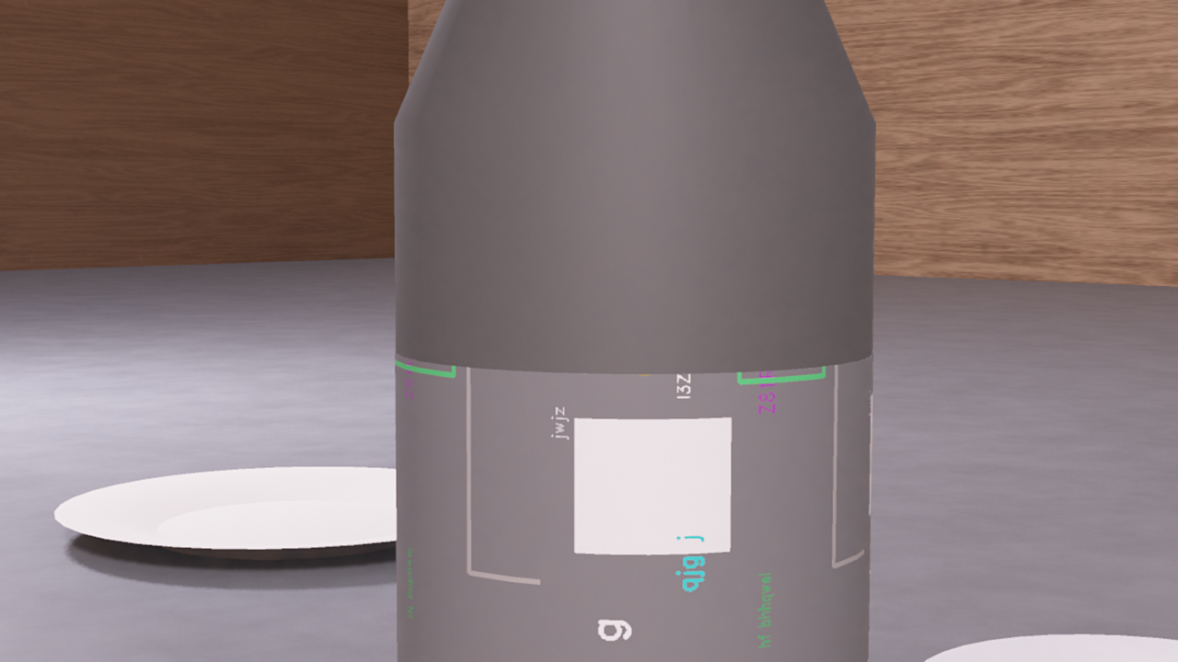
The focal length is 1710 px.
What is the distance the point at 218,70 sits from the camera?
4344mm

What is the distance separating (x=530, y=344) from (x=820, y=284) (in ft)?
0.141

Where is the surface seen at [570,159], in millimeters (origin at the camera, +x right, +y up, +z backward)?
(-3, 24, -236)

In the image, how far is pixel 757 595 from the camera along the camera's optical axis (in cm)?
24.4

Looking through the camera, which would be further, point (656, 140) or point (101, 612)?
point (101, 612)

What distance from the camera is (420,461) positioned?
25.6 cm

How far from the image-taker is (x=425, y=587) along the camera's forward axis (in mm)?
256

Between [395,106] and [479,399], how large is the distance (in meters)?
4.618

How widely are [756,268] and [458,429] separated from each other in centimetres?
4.9

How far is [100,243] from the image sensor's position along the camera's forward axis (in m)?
4.120

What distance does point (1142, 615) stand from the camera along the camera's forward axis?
716 millimetres

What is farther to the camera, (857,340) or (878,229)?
(878,229)

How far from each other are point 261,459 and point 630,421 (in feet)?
3.045

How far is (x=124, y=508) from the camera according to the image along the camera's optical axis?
0.897 m

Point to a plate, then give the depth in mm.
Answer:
(247, 512), 923 mm

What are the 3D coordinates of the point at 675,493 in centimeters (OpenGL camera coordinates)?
(1.2, -2.3, -23.9)

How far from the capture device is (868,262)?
260 millimetres

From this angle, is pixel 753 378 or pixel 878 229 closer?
pixel 753 378
